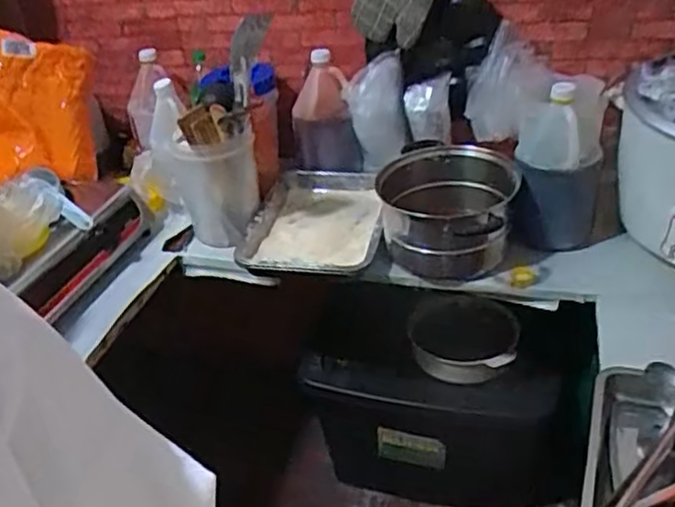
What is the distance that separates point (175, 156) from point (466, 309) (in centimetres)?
69.6

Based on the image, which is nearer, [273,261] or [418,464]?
[273,261]

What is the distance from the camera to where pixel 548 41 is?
4.538ft

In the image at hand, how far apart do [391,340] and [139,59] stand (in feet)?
2.819

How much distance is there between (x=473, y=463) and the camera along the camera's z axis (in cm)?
151.4

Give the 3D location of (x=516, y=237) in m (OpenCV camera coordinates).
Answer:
(0.321, -0.029, 1.283)

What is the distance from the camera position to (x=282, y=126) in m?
1.714

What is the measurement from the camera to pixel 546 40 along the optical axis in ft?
4.549

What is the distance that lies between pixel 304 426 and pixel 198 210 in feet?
1.768

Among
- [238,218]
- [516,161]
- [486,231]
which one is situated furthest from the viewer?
[238,218]

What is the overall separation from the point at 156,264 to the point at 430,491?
810mm

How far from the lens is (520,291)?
1236 millimetres

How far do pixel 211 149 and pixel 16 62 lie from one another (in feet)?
1.607

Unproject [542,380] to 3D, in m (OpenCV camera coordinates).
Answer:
(0.398, 0.247, 1.380)

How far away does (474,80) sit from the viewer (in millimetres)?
1393

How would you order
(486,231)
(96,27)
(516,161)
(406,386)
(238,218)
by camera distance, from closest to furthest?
(486,231) < (516,161) < (238,218) < (406,386) < (96,27)

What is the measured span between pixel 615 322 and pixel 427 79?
0.590 metres

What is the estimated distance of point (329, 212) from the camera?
147.0 cm

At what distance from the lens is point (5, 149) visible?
56.04 inches

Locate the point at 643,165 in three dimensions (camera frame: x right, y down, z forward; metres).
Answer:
(0.496, -0.143, 1.163)

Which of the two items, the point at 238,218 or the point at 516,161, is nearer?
the point at 516,161

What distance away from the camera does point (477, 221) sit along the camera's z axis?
3.858ft

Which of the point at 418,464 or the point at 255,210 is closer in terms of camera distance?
the point at 255,210
